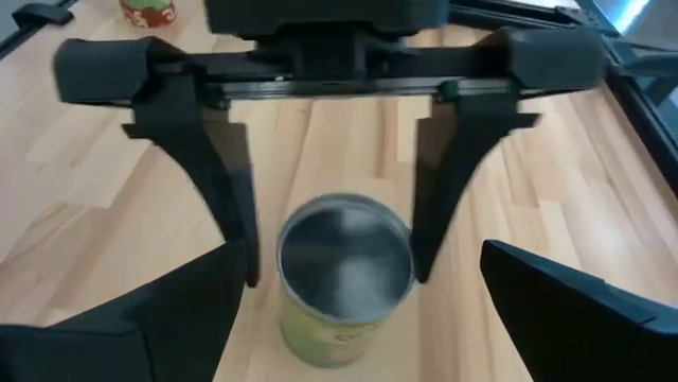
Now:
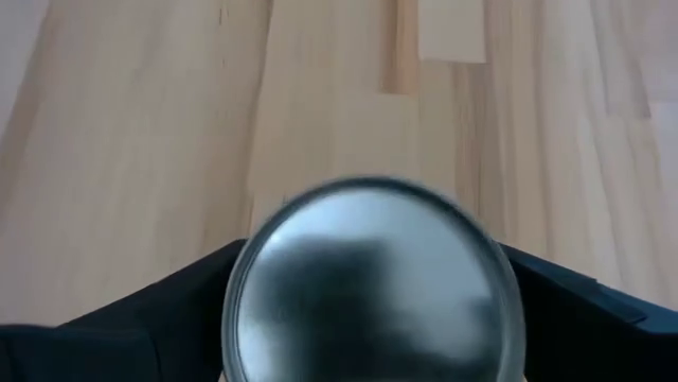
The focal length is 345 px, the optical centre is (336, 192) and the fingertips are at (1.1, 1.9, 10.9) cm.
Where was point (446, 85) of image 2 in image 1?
[413, 178]
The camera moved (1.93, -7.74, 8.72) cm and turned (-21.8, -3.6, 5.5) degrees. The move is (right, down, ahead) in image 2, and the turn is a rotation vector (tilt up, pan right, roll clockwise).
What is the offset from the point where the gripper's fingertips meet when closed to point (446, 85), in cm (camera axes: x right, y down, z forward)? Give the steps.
Match in image 1: (413, 178)
Lens distortion: small
Without the rotation = (413, 178) rotated by (21.8, 3.6, -5.5) degrees = (437, 26)
Parallax in y = 26 - 85 = -59 px
Pixels from centre = 26 - 192 = -166 px
Depth = (focal length * move down - pixels from centre * move ahead) / parallax = (345 * (-7.74) - (-166) * 8.72) / (-59) = (-2670.3 - (-1447.52)) / (-59) = -1222.78 / (-59) = 20.7 cm
Right of the camera = (x - centre x) * depth / focal length = (446 - 336) * 20.7 / 345 = 6.6 cm
Down from the camera = (y - centre y) * depth / focal length = (85 - 192) * 20.7 / 345 = -6.4 cm
Offset = (right, down, depth) - fingertips = (6.6, -6.4, 20.7) - (1.1, 1.9, 10.9) = (5.5, -8.3, 9.8) cm
Is that point where the fingertips would close? no
